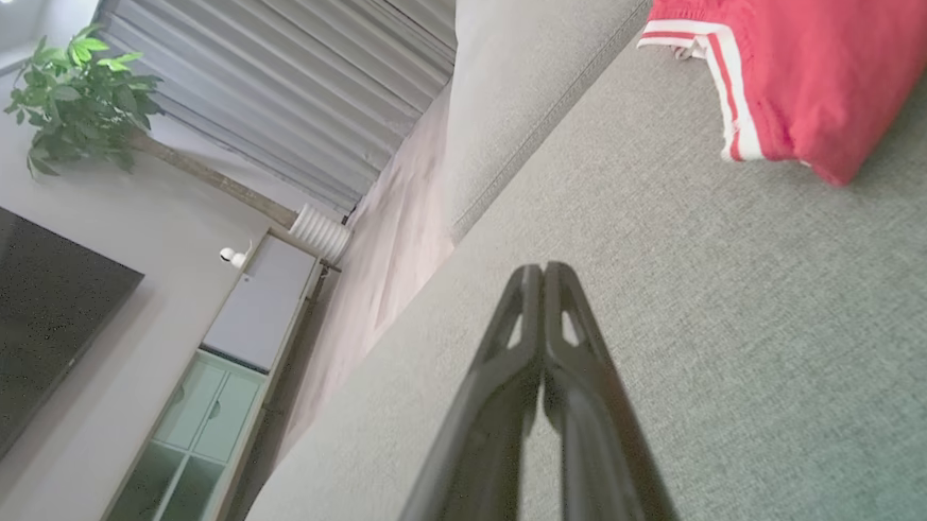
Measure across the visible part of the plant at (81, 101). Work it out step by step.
Physical size ≈ 67.4 cm
Opposite edges: (78, 33), (85, 157)
Size in the image = sqrt((85 - 78)^2 + (157 - 33)^2) = 124 px
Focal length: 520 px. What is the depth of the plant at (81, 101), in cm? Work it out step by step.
Distance from the camera = focal length * physical size / size in the image = 520 * 67.4 / 124 = 282.6 cm
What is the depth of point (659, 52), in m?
0.332
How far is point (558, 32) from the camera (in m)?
0.621
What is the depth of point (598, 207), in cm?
28.1
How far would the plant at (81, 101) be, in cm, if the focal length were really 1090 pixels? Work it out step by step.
Distance from the camera = focal length * physical size / size in the image = 1090 * 67.4 / 124 = 592.5 cm
